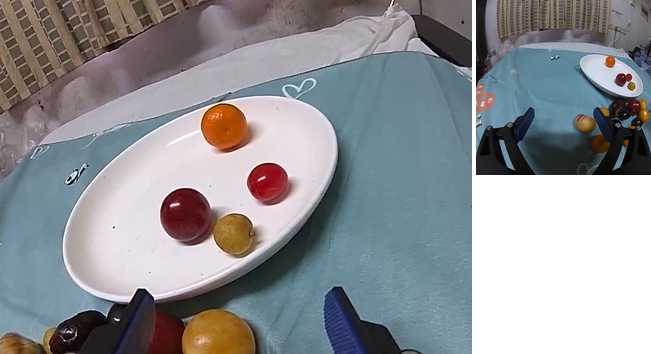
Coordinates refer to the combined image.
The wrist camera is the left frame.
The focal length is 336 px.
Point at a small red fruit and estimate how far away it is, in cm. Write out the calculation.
Pixel: (268, 181)
Edge pixels: (253, 168), (284, 198)
Span in the image = sqrt((284 - 253)^2 + (198 - 168)^2) = 43 px
Real span ≈ 3.2 cm
Depth = focal length * real span / span in the image = 336 * 3.2 / 43 = 25.0 cm
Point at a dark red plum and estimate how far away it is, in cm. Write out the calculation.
Pixel: (185, 215)
Edge pixels: (182, 242), (190, 188)
Span in the image = sqrt((190 - 182)^2 + (242 - 188)^2) = 55 px
Real span ≈ 4.0 cm
Depth = focal length * real span / span in the image = 336 * 4.0 / 55 = 24.4 cm
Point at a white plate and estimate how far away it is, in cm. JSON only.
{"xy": [115, 244], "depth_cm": 29.1}
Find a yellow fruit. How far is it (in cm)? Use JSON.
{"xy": [219, 341], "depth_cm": 16.0}
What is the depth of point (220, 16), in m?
0.956
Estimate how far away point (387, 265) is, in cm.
17.7
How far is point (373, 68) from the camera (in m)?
0.324
